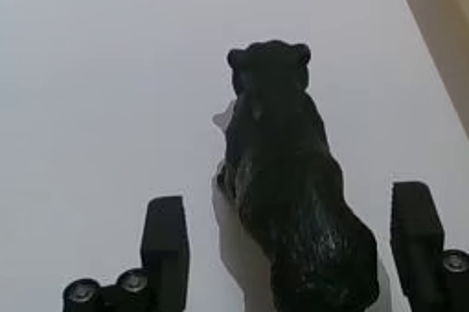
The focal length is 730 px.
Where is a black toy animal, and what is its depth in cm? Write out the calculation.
Location: (278, 175)
Opposite edges: (245, 227), (342, 194)
Apparent size = √((342 - 245)² + (227 - 194)²) = 102 px
Actual size ≈ 2.4 cm
Depth = focal length · actual size / apparent size = 730 · 2.4 / 102 = 17.2 cm
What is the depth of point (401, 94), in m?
0.228
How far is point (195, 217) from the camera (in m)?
0.199
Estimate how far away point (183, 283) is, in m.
0.158
